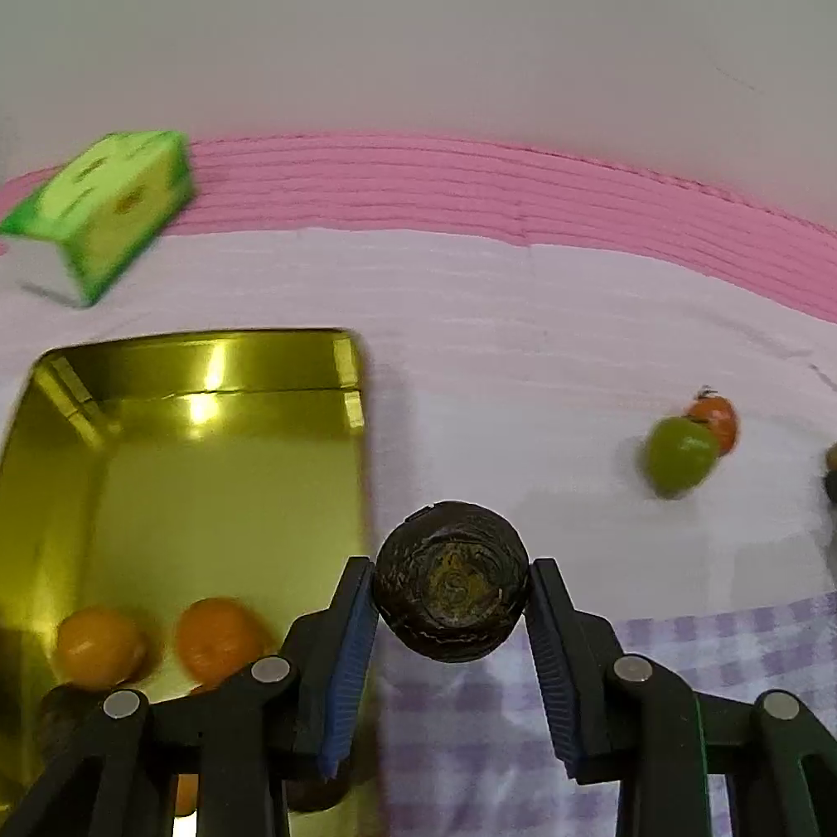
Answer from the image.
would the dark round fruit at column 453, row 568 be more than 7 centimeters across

no

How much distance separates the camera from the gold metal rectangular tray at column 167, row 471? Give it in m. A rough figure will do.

0.22 meters

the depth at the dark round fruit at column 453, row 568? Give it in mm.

111 millimeters

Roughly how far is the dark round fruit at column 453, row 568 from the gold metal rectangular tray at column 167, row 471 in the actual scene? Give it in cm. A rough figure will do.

18 centimeters

